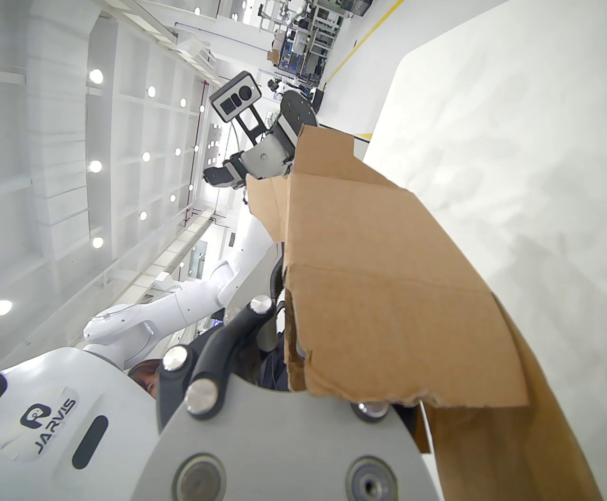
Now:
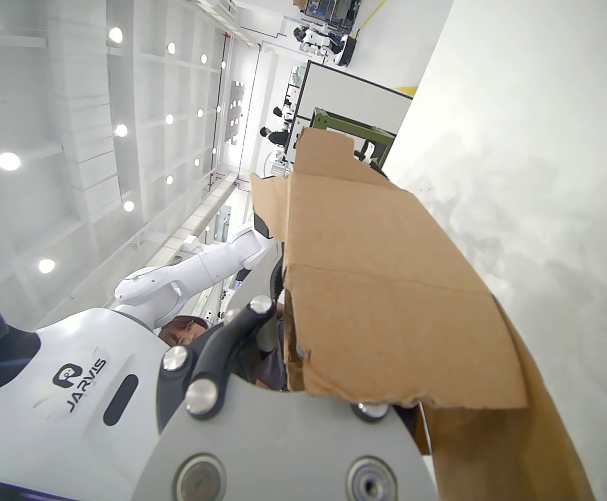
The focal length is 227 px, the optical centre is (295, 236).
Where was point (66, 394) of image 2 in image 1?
[34, 435]
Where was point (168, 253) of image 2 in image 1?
[138, 291]
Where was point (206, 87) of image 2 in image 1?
[184, 127]
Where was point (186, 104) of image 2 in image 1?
[164, 143]
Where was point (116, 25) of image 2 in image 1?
[97, 68]
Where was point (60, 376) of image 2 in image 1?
[28, 417]
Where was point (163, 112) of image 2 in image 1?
[140, 150]
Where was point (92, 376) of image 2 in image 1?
[61, 417]
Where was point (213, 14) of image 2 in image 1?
[193, 63]
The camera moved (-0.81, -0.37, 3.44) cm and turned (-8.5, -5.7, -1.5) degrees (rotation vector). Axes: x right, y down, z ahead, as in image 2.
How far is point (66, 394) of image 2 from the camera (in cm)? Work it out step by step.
Same point in image 1: (34, 435)
Lens distortion: too large to triangulate
Estimated depth ≈ 26.0 cm
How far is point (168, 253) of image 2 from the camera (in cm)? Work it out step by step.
Same point in image 1: (138, 291)
Lens distortion: small
With the camera's turn undone = (138, 291) rotated by (8.5, 5.7, 1.5) degrees = (171, 251)
Shift in x = 171 - 168 = 3 px, too small to triangulate
Estimated depth ≈ 557.6 cm
